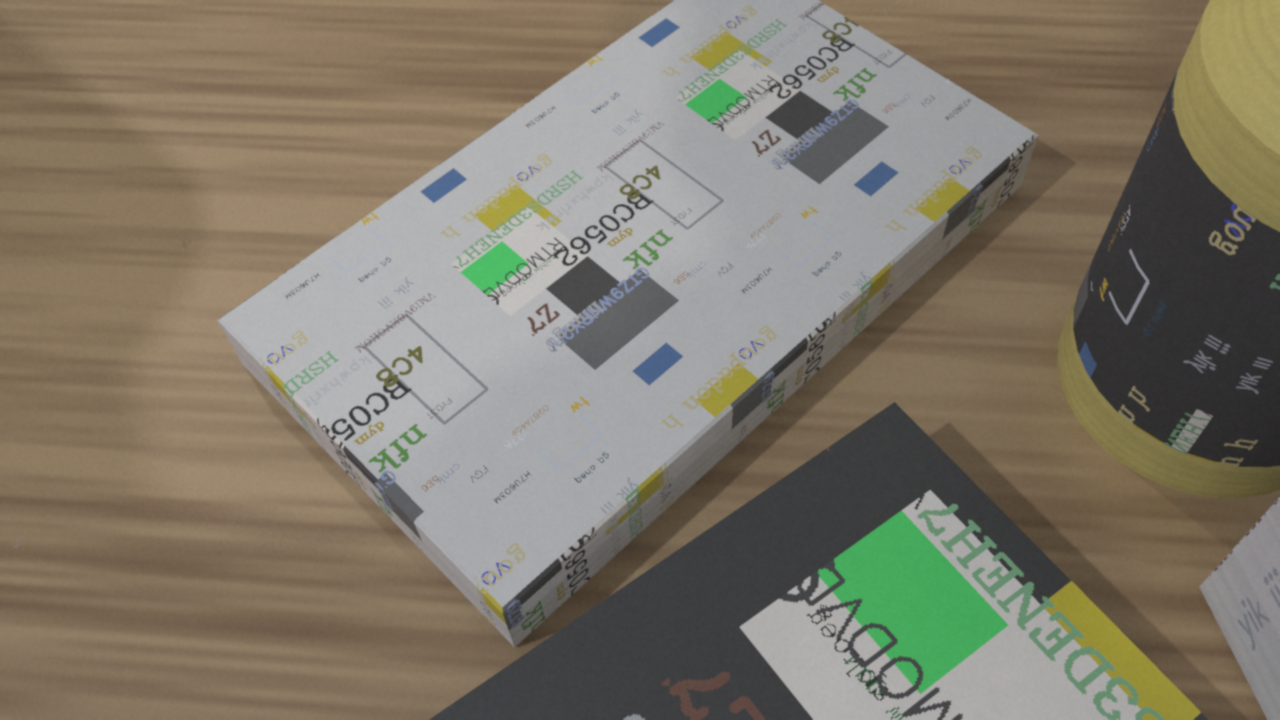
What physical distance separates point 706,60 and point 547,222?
6.9 cm

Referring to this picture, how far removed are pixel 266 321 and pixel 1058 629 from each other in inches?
7.39

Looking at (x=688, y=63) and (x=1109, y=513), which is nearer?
(x=1109, y=513)

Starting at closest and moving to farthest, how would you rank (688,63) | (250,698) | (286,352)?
(250,698), (286,352), (688,63)

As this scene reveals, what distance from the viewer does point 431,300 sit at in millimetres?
289

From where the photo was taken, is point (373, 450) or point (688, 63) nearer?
point (373, 450)

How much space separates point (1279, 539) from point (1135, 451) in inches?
1.89

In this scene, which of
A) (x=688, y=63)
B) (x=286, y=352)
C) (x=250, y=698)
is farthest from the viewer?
(x=688, y=63)

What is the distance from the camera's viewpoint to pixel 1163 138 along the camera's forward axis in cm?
23.1

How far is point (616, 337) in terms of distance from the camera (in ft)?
0.923

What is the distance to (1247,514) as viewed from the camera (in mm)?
274

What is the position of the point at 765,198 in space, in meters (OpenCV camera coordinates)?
(0.031, -0.040, 0.302)

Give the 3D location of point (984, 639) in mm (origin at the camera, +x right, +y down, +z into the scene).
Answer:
(68, 55, 238)

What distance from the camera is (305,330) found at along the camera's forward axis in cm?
28.6

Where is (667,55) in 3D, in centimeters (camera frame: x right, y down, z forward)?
(0.7, -8.3, 33.1)

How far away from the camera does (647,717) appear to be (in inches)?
9.15

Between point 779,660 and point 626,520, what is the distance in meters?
0.047

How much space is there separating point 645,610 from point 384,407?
76 mm

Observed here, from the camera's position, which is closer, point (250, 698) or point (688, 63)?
point (250, 698)

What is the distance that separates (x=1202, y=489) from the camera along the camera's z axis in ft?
0.903

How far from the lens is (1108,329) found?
264mm

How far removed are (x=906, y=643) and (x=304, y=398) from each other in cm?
14.1

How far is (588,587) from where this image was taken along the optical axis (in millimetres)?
271
